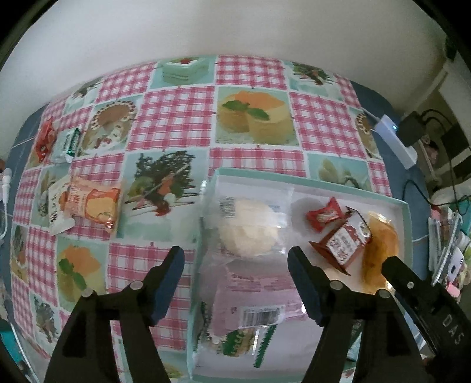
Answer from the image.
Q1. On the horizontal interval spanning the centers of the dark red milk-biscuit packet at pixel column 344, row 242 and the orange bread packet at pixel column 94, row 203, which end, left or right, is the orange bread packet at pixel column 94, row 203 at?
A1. left

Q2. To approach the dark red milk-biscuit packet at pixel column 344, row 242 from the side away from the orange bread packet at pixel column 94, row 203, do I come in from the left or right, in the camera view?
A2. right

